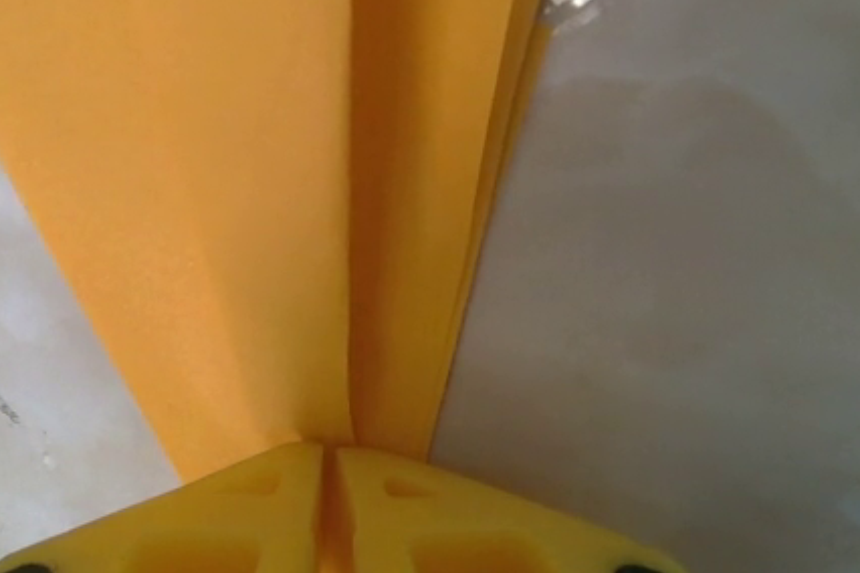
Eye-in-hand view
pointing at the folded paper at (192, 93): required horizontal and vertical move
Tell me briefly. Roughly 1.6 centimeters to the left and 4.5 centimeters up.
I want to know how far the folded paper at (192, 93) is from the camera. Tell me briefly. The folded paper at (192, 93) sits about 8.3 centimeters away.
